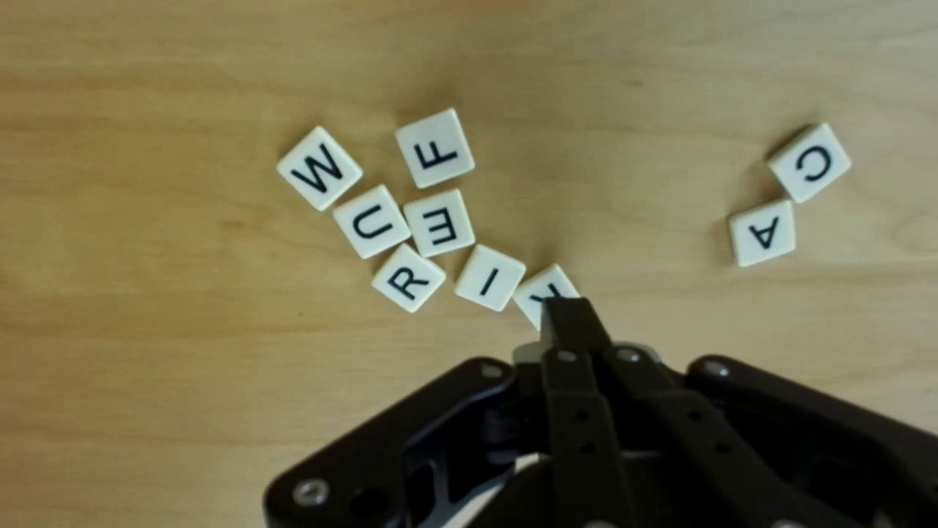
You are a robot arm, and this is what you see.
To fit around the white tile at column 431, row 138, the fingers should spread 0.7 inches.
